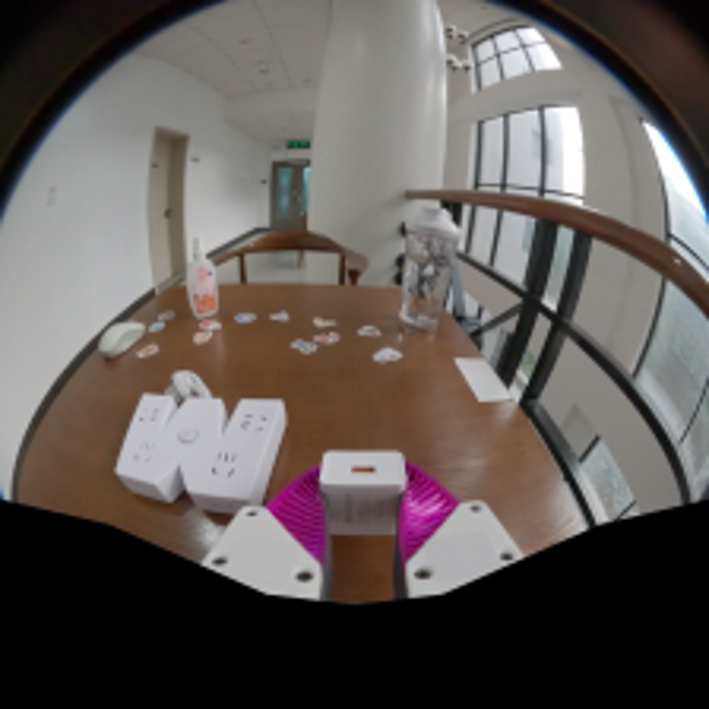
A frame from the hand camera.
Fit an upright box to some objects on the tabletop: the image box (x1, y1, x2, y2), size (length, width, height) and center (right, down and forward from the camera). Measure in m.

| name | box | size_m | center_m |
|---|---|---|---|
| white power strip | [117, 396, 285, 513] | [0.158, 0.104, 0.034] | [-0.138, 0.086, 0.201] |

